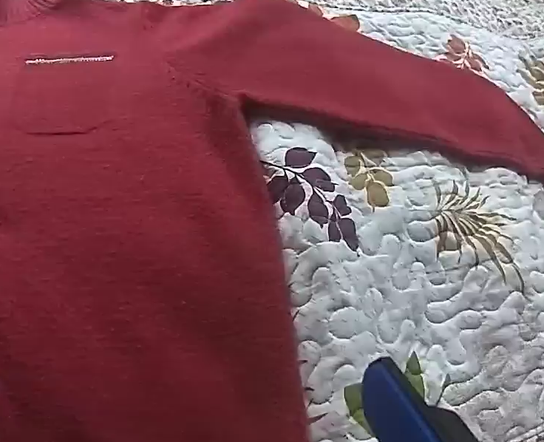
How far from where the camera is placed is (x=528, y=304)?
325 mm

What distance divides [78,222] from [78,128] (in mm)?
88

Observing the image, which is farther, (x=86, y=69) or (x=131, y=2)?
(x=131, y=2)

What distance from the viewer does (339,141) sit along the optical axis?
378 millimetres

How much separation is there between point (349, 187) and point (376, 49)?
7.26 inches

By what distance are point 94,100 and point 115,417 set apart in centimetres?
25.4

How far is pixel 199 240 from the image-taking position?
0.304 meters

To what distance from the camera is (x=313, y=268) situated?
0.299 m

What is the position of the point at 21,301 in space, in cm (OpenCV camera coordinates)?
(-15.6, 5.1, 25.1)

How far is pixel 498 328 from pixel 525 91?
0.339 m

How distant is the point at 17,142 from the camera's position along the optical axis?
0.309m

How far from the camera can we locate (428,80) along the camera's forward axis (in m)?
0.440

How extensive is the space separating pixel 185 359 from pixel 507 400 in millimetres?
244

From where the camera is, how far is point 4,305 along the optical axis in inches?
9.71

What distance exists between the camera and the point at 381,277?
326mm

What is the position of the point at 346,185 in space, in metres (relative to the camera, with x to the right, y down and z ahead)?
(0.058, -0.028, 0.350)

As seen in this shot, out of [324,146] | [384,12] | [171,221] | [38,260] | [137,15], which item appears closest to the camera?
[38,260]

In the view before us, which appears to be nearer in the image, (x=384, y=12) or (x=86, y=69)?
(x=86, y=69)

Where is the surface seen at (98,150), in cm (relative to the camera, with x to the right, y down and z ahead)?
(-13.0, -5.5, 32.3)

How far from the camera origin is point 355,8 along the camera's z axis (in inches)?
19.84

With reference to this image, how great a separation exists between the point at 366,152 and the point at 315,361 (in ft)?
0.606

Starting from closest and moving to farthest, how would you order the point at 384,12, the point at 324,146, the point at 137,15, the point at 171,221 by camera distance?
the point at 171,221, the point at 324,146, the point at 137,15, the point at 384,12

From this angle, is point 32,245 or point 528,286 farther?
point 528,286
